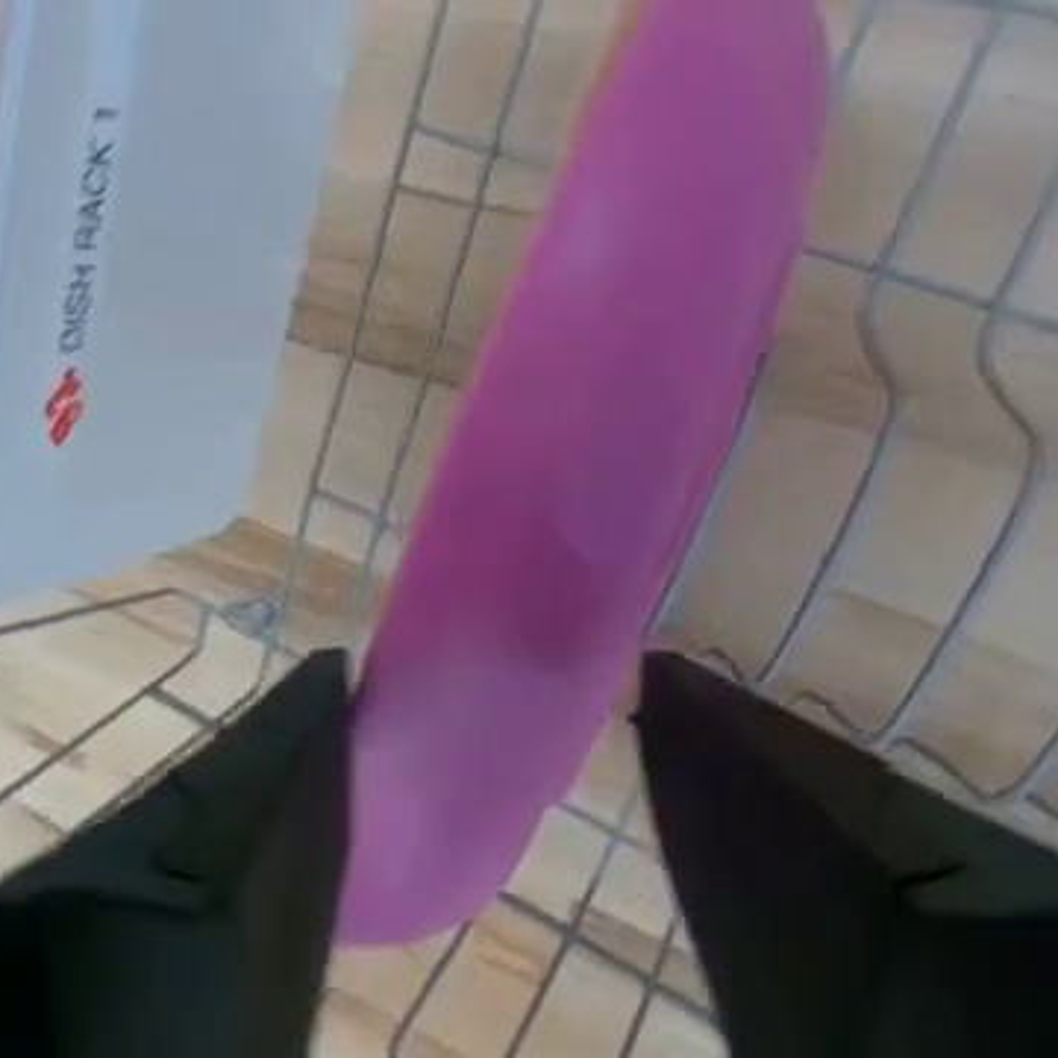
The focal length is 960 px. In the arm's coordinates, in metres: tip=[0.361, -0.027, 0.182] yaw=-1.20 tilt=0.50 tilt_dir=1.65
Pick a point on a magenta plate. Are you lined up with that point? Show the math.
Magenta plate: at (595, 471)
Spot straight below the gripper: (535, 672)
Error right in the image: about 0.005 m
Error up in the image: about 0.024 m
Image right, in the arm's axes = (cos(yaw), sin(yaw)) = (cos(-1.20), sin(-1.20)) = (0.362, -0.932)
Image up, in the arm's axes = (-sin(yaw), cos(yaw)) = (0.932, 0.362)
Move = error right * image right + error up * image up = 0.005 * (0.362, -0.932) + 0.024 * (0.932, 0.362) = (0.024, 0.004) m
Target = tip + move = (0.361, -0.027) + (0.024, 0.004) = (0.385, -0.023) m
Length of the move = sqrt(0.024^2 + 0.004^2) = 0.024 m
Lined up (within 0.02 m)? 0.024 >= 0.02, so no
